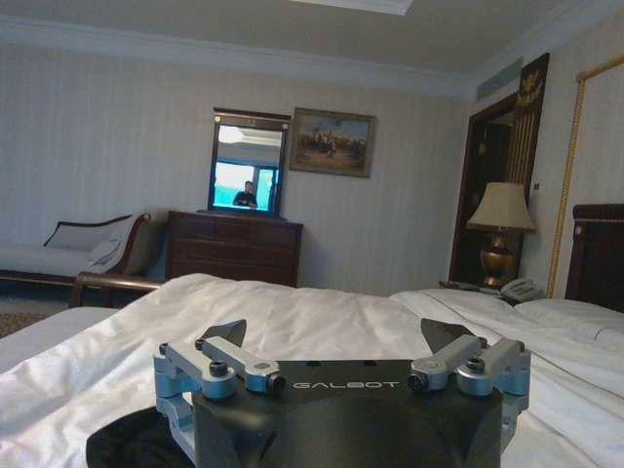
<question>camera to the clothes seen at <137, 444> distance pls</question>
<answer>That's 52.0 cm.</answer>
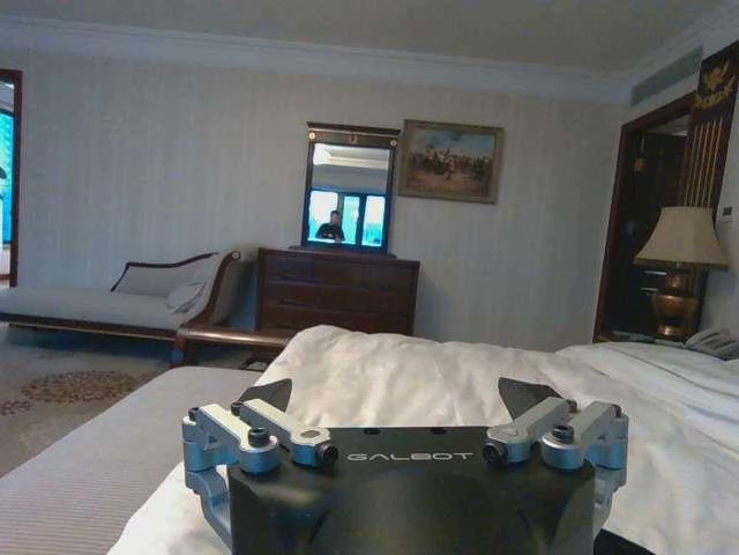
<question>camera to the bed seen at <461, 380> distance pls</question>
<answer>That's 123.2 cm.</answer>
